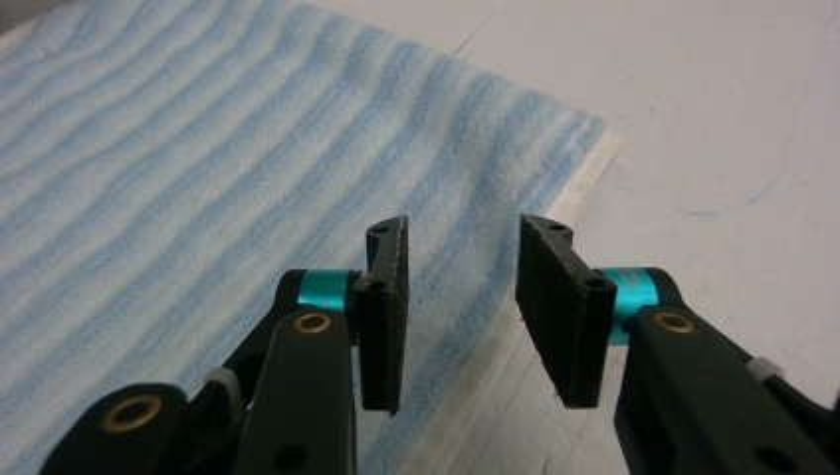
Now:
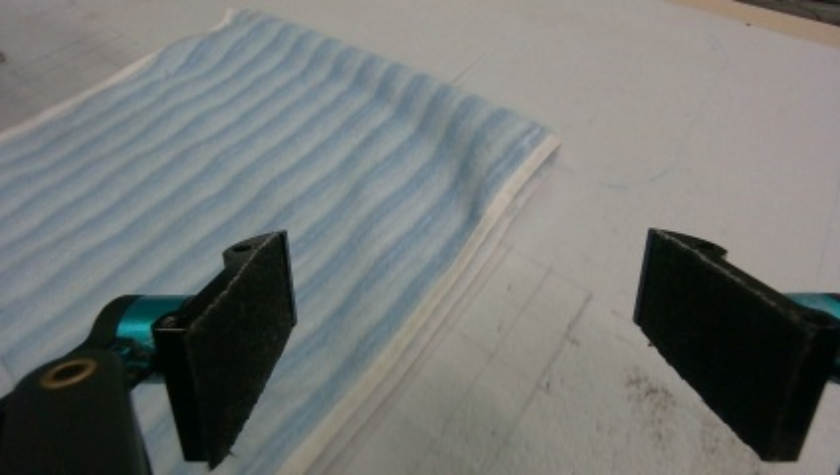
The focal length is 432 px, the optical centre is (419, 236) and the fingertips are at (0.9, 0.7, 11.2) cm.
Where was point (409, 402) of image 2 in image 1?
out of view
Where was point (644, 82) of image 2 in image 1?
[723, 46]
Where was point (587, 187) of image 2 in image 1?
[659, 213]
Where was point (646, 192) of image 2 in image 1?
[745, 222]
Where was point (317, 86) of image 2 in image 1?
[260, 63]
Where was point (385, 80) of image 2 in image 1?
[356, 50]
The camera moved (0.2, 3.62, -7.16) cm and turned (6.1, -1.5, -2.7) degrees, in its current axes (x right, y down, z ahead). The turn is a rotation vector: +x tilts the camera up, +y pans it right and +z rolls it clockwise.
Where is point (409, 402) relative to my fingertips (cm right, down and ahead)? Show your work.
In image 1: out of view, so can't triangulate
Depth by eye ≈ 15.9 cm
Right of the camera = (x - centre x) * depth / focal length = (409 - 419) * 15.9 / 432 = -0.4 cm
Down from the camera = (y - centre y) * depth / focal length = (402 - 236) * 15.9 / 432 = 6.1 cm
Offset = (right, down, depth) - fingertips = (-0.4, 6.1, 15.9) - (0.9, 0.7, 11.2) = (-1.3, 5.4, 4.7) cm
If I closed now, would that point be between the fingertips? no
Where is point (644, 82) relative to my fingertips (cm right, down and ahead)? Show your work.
In image 1: (723, 46)
Lens distortion: small
Corrected for the turn = (723, 46) rotated by (-6.1, 1.5, 2.7) degrees = (736, 110)
Parallax in x = 736 - 644 = 92 px
Pixels from centre = 736 - 419 = 317 px
Depth = (focal length * move right - pixels from centre * move ahead) / parallax = (432 * 0.2 - 317 * (-7.16)) / 92 = (86.4 - (-2269.72)) / 92 = 2356.12 / 92 = 25.6 cm
Right of the camera ≈ 13.4 cm
Down from the camera ≈ -9.3 cm
Offset = (right, down, depth) - fingertips = (13.4, -9.3, 25.6) - (0.9, 0.7, 11.2) = (12.5, -10.0, 14.4) cm
If I closed now, would that point be between the fingertips? no
